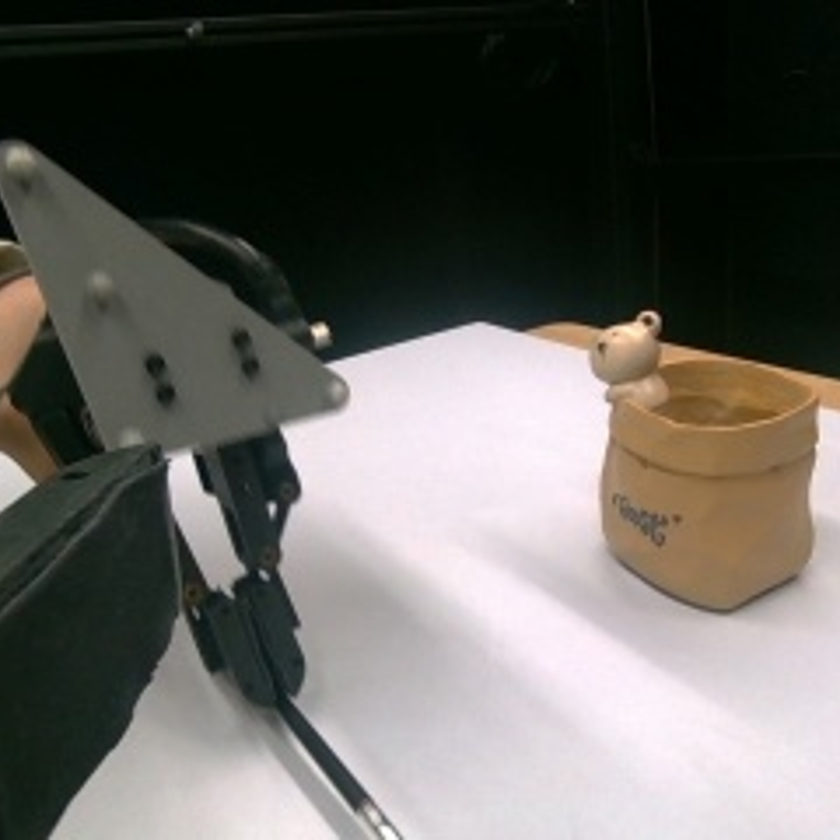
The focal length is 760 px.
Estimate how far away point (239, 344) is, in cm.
18.9
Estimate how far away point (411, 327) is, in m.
1.460
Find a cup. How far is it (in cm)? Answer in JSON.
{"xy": [712, 481], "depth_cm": 26.9}
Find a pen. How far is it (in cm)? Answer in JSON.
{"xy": [334, 771], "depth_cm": 22.7}
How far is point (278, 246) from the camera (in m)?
1.258
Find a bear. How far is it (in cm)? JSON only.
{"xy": [628, 358], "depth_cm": 29.0}
